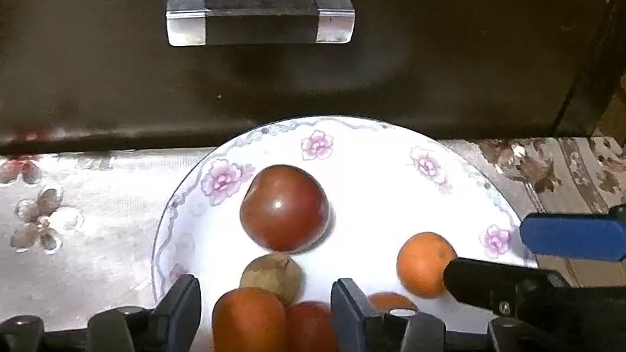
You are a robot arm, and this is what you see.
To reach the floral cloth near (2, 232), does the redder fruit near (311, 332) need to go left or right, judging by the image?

Left.

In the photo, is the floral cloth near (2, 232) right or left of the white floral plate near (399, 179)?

Left.

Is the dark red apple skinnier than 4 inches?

Yes.

